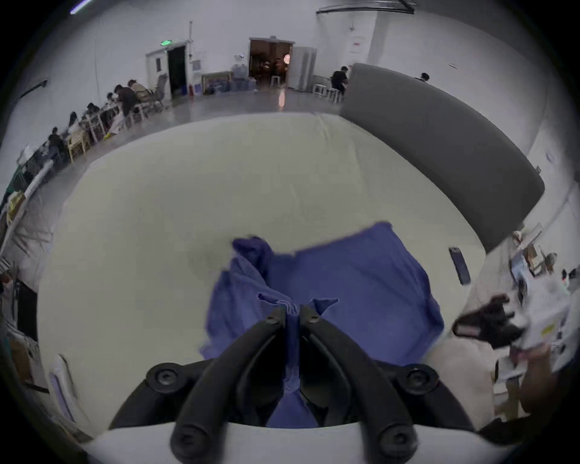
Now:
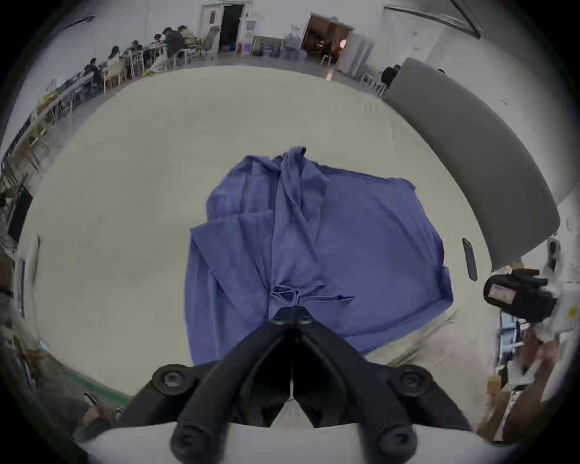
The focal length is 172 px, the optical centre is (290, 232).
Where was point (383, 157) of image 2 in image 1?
[353, 200]
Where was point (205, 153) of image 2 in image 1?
[187, 266]
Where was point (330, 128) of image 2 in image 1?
[294, 187]
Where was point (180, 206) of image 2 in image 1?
[187, 329]
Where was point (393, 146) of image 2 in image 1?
[361, 177]
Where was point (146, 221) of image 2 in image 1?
[164, 346]
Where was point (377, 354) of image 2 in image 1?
hidden
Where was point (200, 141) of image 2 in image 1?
[178, 250]
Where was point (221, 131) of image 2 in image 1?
[192, 232]
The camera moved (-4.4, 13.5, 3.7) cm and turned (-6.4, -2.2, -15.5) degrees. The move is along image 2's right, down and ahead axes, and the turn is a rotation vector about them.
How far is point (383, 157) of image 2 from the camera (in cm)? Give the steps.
In image 1: (353, 200)
Lens distortion: too large to triangulate
Estimated depth ≈ 45.0 cm
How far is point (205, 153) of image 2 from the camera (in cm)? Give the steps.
In image 1: (187, 266)
Lens distortion: too large to triangulate
Estimated depth ≈ 29.7 cm
